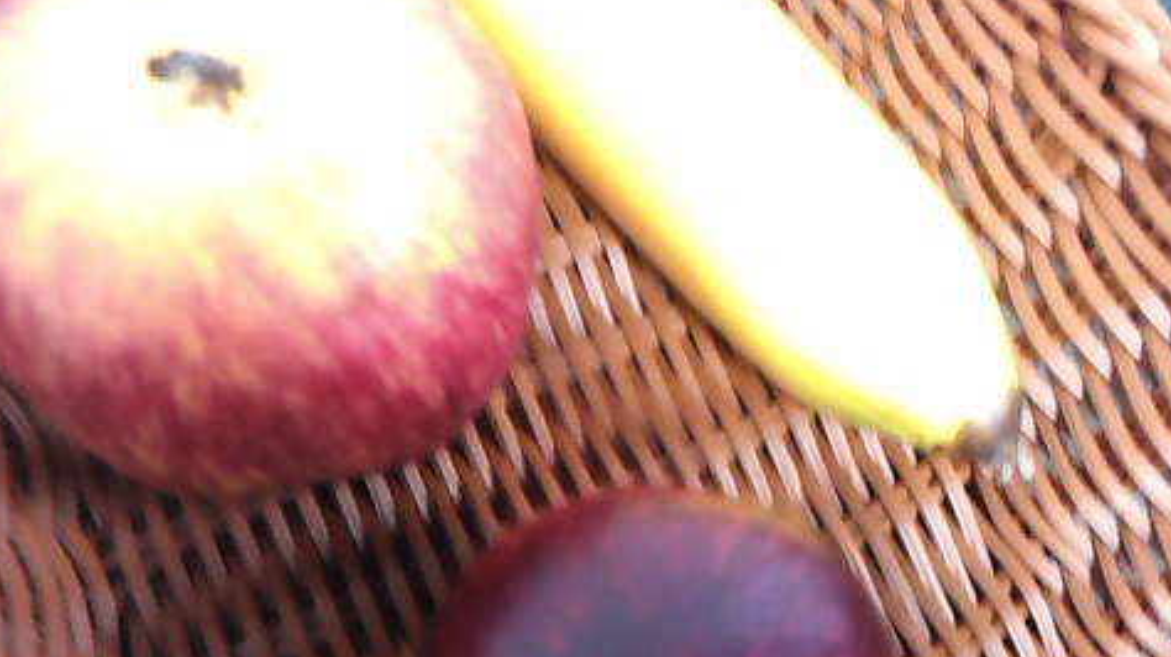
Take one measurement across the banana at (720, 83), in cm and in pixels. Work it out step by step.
Actual size ≈ 3.8 cm
Endpoints: (595, 196), (789, 21)
Apparent size = √((789 - 595)² + (196 - 21)²) = 261 px
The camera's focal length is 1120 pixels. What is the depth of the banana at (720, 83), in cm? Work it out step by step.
Depth = focal length · actual size / apparent size = 1120 · 3.8 / 261 = 16.3 cm
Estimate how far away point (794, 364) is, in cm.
15.5
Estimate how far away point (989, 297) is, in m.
0.15
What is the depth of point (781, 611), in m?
0.11
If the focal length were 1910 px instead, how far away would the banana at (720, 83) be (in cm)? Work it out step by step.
Depth = focal length · actual size / apparent size = 1910 · 3.8 / 261 = 27.8 cm
